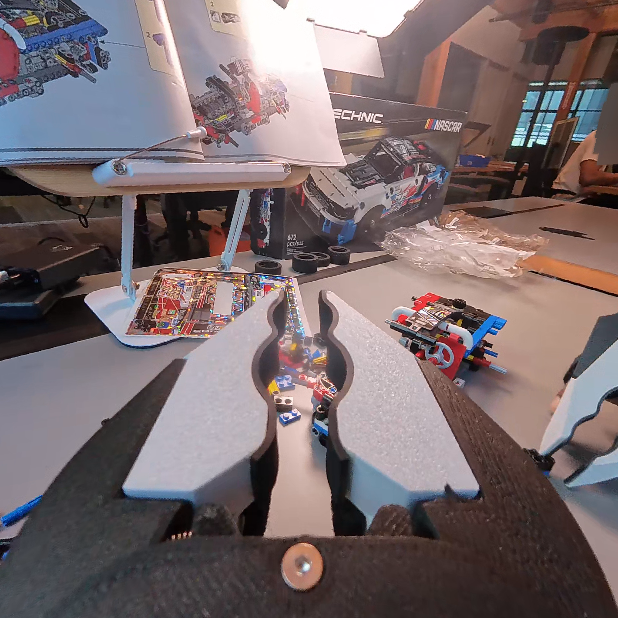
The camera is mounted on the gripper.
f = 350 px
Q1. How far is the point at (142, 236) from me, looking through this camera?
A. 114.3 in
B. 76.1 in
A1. B

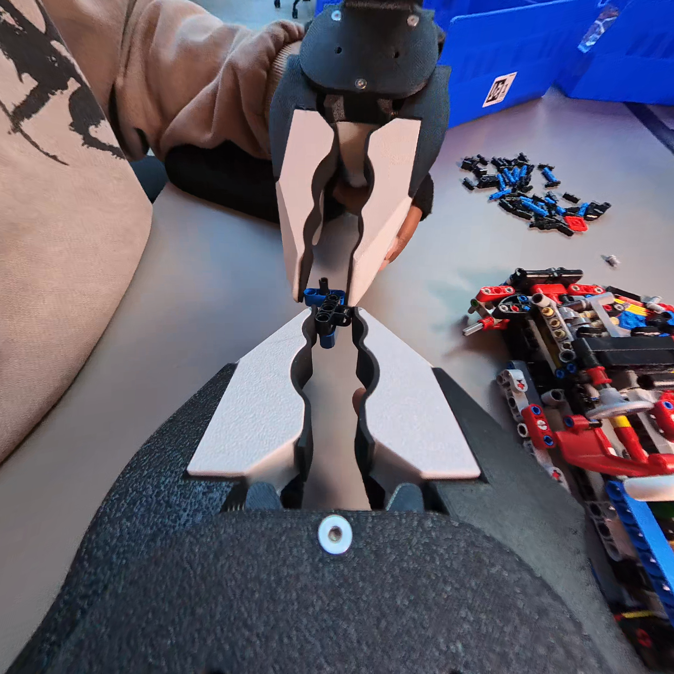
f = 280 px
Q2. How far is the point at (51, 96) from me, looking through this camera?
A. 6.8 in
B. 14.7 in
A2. A

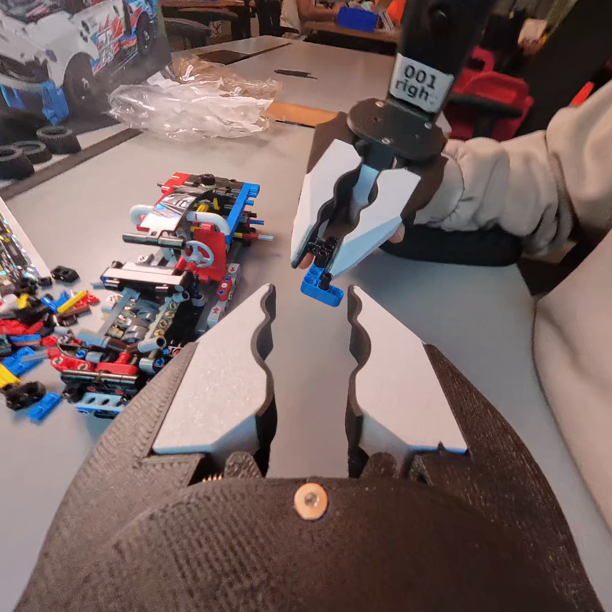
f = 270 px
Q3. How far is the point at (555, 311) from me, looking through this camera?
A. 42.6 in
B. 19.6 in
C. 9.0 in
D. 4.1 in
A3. C

